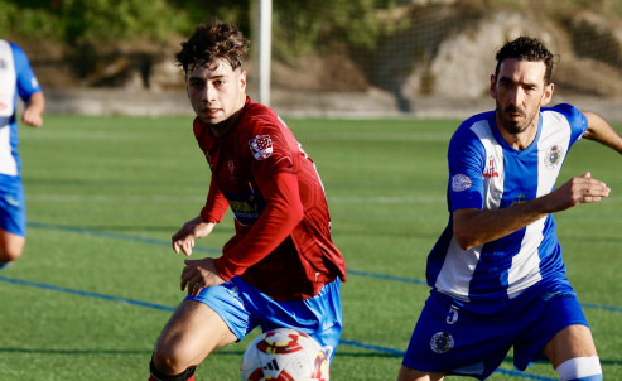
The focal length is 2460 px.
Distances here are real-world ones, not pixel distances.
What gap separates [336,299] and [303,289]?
30cm

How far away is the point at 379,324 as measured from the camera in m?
15.3

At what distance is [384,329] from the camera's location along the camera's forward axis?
15.0m

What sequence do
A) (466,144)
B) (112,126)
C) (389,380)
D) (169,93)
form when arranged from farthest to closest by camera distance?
(169,93) → (112,126) → (389,380) → (466,144)

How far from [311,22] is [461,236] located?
6060cm

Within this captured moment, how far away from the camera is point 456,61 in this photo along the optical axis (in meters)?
68.7

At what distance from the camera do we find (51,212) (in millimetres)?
26017

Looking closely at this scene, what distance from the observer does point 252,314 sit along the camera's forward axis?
350 inches

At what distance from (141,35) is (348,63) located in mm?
6842

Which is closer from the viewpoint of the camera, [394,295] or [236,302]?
[236,302]

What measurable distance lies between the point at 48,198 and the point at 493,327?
1973 cm

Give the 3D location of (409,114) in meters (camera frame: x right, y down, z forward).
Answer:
(2.51, -1.95, 62.89)

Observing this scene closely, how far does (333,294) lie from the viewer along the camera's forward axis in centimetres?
904

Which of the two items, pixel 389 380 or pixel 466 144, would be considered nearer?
pixel 466 144

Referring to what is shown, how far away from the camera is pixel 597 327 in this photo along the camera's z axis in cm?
1513

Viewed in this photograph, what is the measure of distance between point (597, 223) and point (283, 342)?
16681 mm

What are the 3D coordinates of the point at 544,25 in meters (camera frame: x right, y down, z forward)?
(6.89, -4.86, 72.78)

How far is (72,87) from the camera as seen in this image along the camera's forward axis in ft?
226

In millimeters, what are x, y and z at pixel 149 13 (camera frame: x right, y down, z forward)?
(-4741, -5204, 72352)

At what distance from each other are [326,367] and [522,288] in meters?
0.97

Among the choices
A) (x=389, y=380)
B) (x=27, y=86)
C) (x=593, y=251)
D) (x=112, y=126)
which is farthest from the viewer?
(x=112, y=126)

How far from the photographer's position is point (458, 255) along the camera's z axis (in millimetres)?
9100

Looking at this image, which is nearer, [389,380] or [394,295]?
[389,380]
